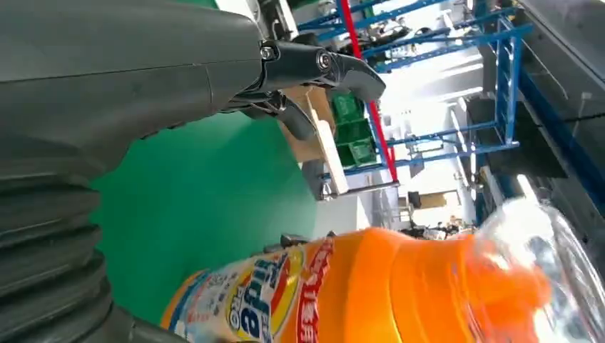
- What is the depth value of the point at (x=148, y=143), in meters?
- The point at (x=148, y=143) appears at a camera distance of 0.438 m.
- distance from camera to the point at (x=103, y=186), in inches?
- The point at (x=103, y=186) appears at a camera distance of 14.1 in.
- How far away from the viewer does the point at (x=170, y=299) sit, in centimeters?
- The range from the camera to the point at (x=170, y=299) is 41.5 cm.
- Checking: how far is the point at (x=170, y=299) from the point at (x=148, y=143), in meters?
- A straight line from the point at (x=170, y=299) to the point at (x=148, y=143) would be 0.220 m long.
